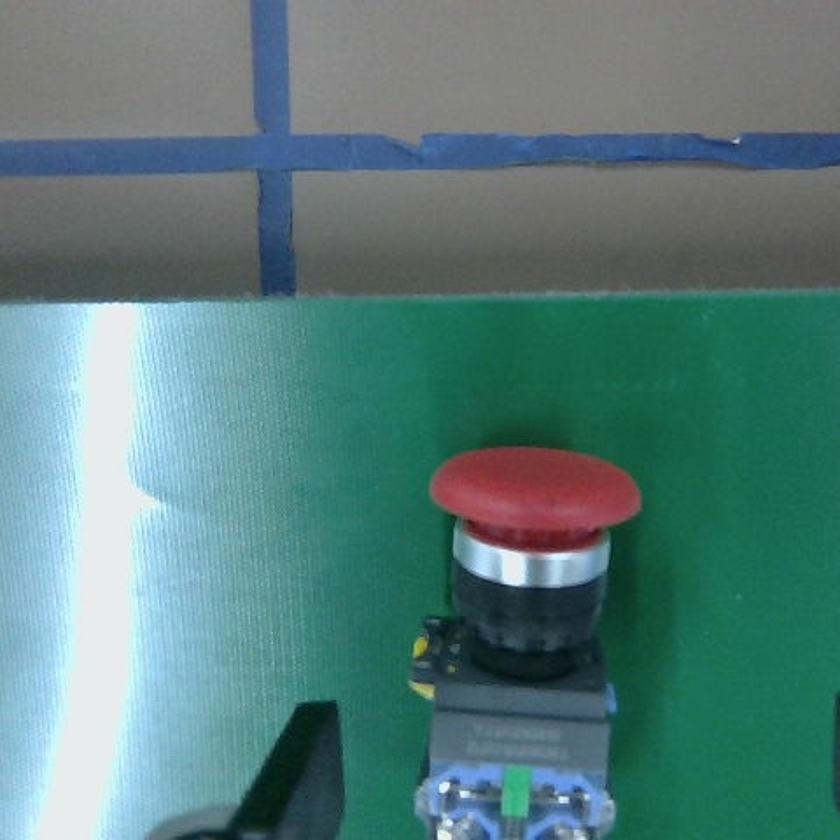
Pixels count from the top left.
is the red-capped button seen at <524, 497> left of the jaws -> yes
